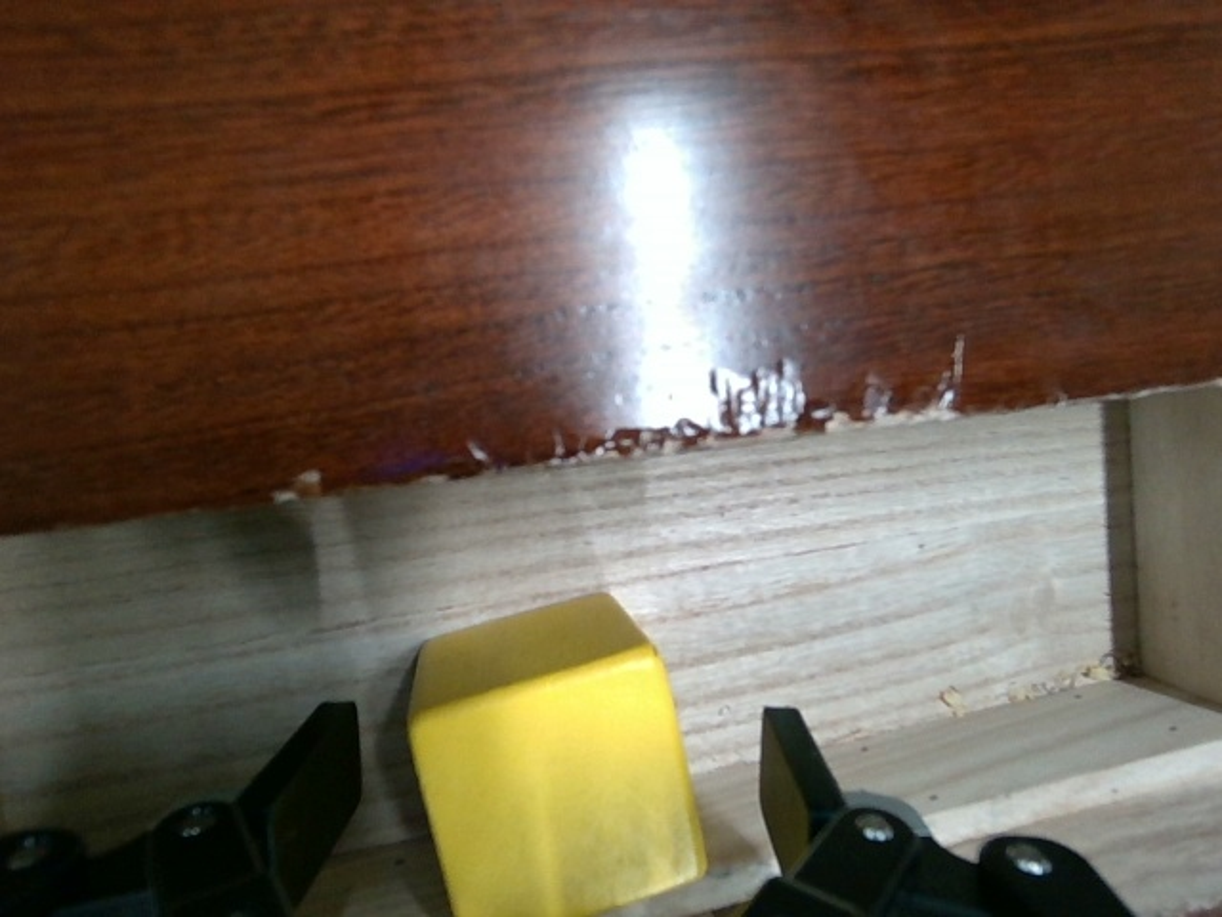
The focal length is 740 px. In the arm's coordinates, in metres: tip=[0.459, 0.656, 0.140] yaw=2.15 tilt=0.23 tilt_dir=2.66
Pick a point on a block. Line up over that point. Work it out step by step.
Block: pixel (547, 725)
Spot straight below the gripper: (567, 730)
Error right in the image ≈ -0.008 m
Error up in the image ≈ 0.012 m
Image right, in the arm's axes = (cos(yaw), sin(yaw)) = (cos(2.15), sin(2.15)) = (-0.547, 0.837)
Image up, in the arm's axes = (-sin(yaw), cos(yaw)) = (-0.837, -0.547)
Move = error right × image right + error up × image up = -0.008 × (-0.547, 0.837) + 0.012 × (-0.837, -0.547) = (-0.006, -0.013) m
Target = tip + move = (0.459, 0.656) + (-0.006, -0.013) = (0.453, 0.643) m
Distance to move = √((-0.006)² + (-0.013)²) = 0.014 m
Lined up before the move (within 0.02 m)? 0.014 < 0.02, so yes
